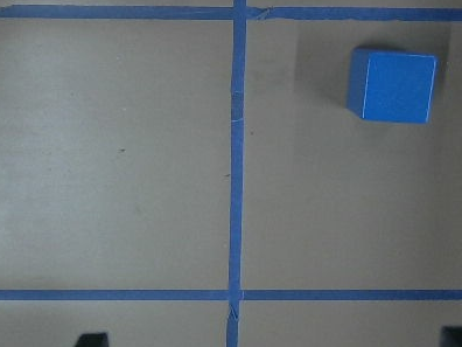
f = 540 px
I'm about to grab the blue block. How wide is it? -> ~65 mm.
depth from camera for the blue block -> ~388 mm.
